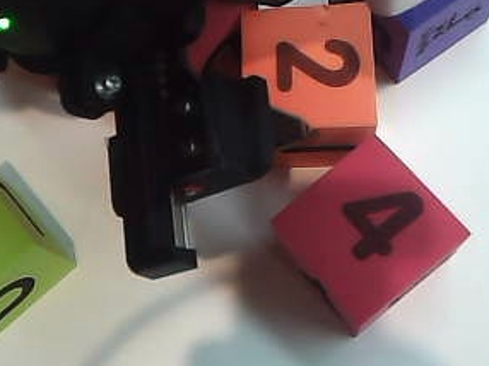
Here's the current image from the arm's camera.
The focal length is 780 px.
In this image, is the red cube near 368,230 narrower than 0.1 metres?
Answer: yes
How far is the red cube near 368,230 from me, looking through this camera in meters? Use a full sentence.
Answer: The red cube near 368,230 has a depth from the camera of 0.276 metres.
